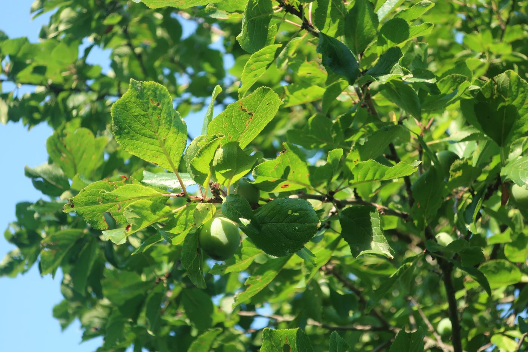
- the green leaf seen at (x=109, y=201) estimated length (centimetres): 6.8
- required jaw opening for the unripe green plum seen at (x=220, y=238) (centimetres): 2.8
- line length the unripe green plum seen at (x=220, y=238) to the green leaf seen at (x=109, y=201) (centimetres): 8.3
